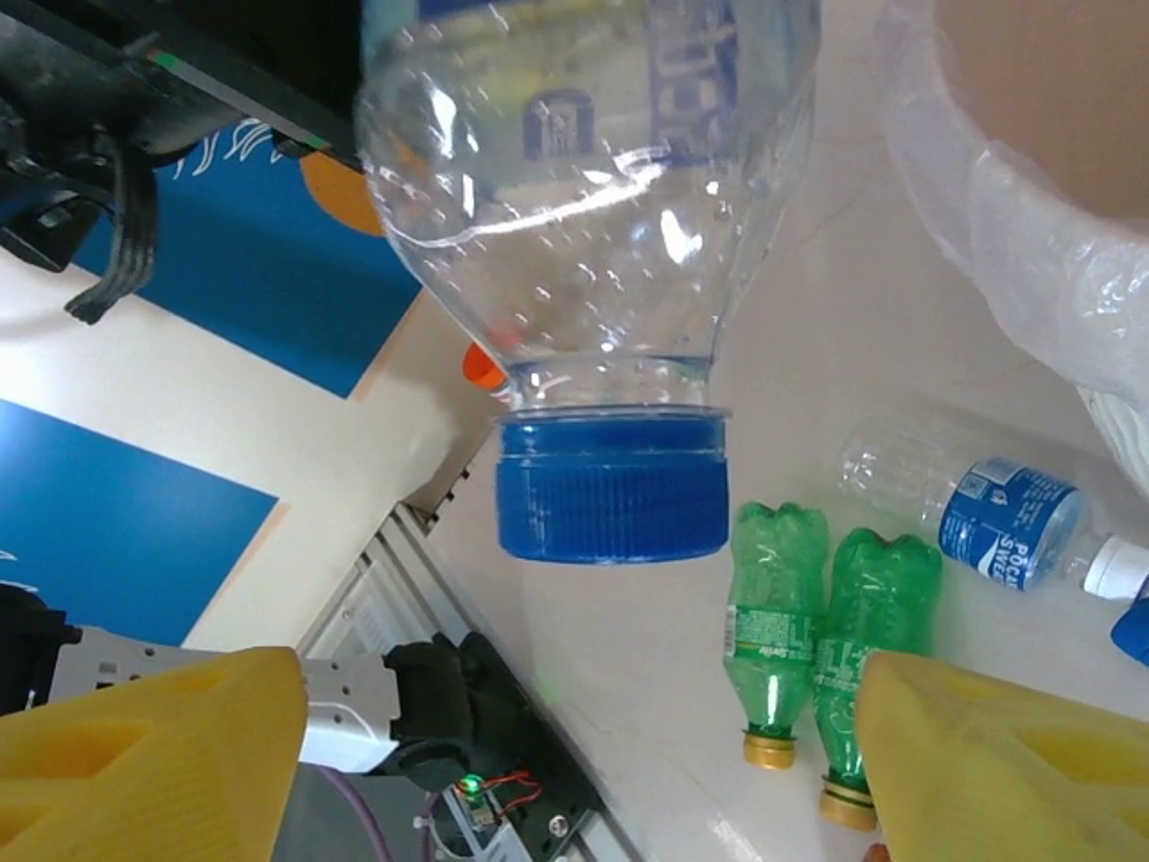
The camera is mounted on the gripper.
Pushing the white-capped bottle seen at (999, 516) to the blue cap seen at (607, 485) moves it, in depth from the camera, closer
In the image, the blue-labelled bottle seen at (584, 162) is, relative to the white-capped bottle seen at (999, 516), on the left.
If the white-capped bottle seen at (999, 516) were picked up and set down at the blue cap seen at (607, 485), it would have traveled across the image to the left.
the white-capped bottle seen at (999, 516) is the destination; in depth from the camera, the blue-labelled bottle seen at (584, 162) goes farther
